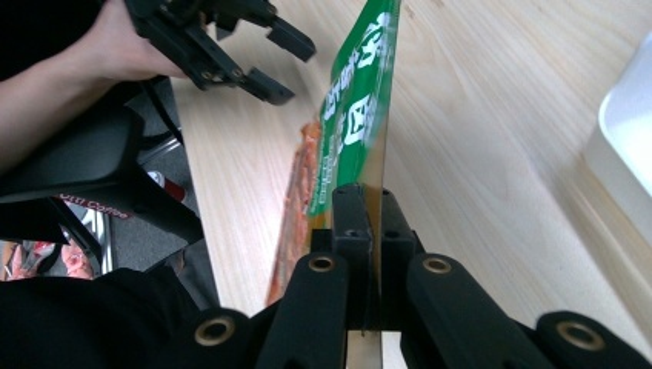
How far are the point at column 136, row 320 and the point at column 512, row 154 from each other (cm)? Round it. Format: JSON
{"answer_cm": 40}
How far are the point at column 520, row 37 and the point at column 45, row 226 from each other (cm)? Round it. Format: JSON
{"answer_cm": 134}
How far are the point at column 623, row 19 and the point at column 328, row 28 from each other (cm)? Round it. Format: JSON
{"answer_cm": 24}
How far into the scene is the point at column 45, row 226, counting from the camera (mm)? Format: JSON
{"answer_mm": 1058}
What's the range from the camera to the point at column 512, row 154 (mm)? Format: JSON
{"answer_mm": 240}
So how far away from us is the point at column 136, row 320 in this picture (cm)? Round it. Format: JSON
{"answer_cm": 36}
